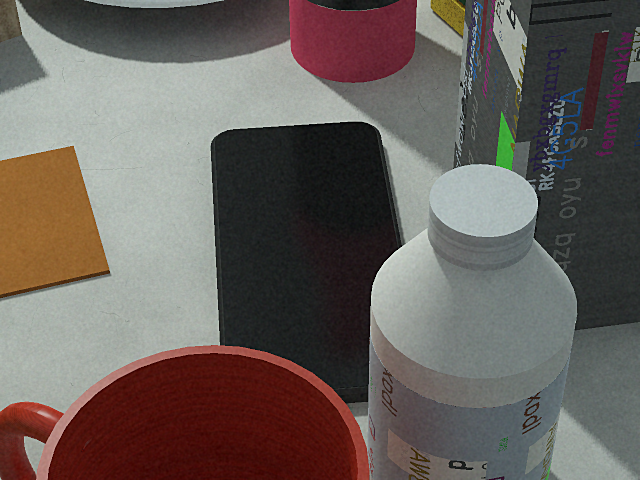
Let me know the depth of the surface at (325, 10).
A) 141.4 cm B) 39.6 cm C) 60.5 cm D) 92.5 cm
Answer: C
What depth would a depth sensor at the camera report for the bottle at (469, 339)?
A) 67.3 cm B) 37.9 cm C) 119.7 cm
Answer: B
What is the true 3D distance from the bottle at (469, 339) to the surface at (325, 10)?
A) 12.3 cm B) 26.4 cm
Answer: B
